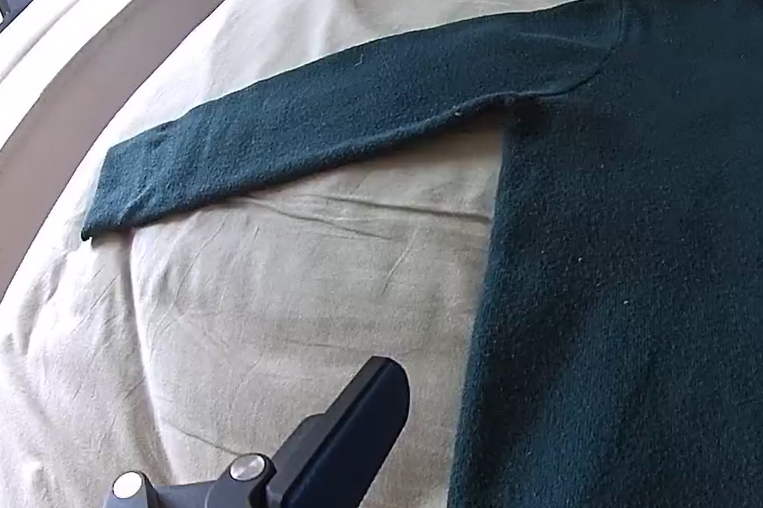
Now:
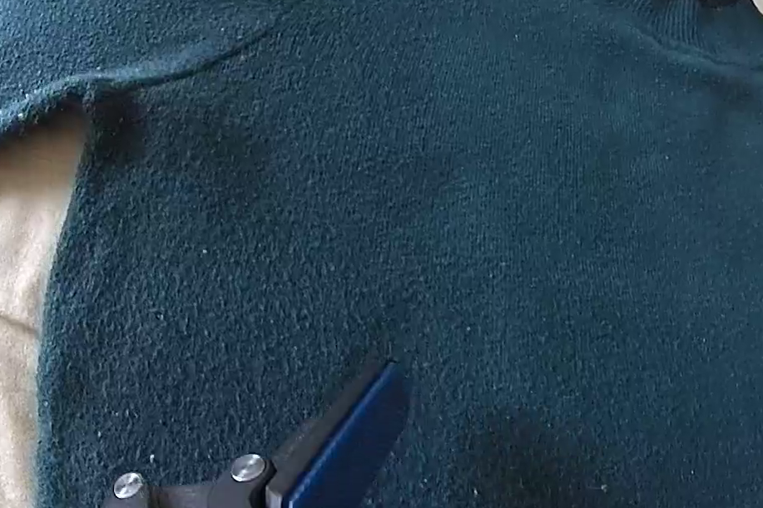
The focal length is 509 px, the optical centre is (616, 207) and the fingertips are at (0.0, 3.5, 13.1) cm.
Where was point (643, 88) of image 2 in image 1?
out of view
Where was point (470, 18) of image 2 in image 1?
[711, 52]
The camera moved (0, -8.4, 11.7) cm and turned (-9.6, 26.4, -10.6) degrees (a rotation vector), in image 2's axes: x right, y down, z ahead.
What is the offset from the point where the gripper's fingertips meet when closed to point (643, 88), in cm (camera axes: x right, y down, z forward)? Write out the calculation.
In image 1: out of view, so can't triangulate
Depth by eye ≈ 22.2 cm
Right of the camera = (x - centre x) * depth / focal length = (643 - 616) * 22.2 / 509 = 1.2 cm
Down from the camera = (y - centre y) * depth / focal length = (88 - 207) * 22.2 / 509 = -5.2 cm
From the fingertips = (right, down, depth) - fingertips = (1.2, -5.2, 22.2) - (0.0, 3.5, 13.1) = (1.2, -8.7, 9.1) cm
Would closing now pinch that exact spot? no
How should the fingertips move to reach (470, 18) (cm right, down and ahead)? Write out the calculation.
In image 1: (711, 52)
Lens distortion: large, but it mostly cancels out here
Without the rotation = (711, 52) rotated by (9.6, -26.4, 10.6) degrees = (509, -50)
Disparity in y = -50 - 18 = -68 px
Pixels from centre = -50 - 207 = -257 px
Depth = (focal length * move down - pixels from centre * move ahead) / disparity = (509 * (-8.4) - (-257) * 11.7) / (-68) = (-4275.6 - (-3006.9)) / (-68) = -1268.7 / (-68) = 18.7 cm
Right of the camera ≈ -5.8 cm
Down from the camera ≈ -7.6 cm
From the fingertips = (right, down, depth) - fingertips = (-5.8, -7.6, 18.7) - (0.0, 3.5, 13.1) = (-5.8, -11.1, 5.6) cm
Would closing now pinch that exact spot? no
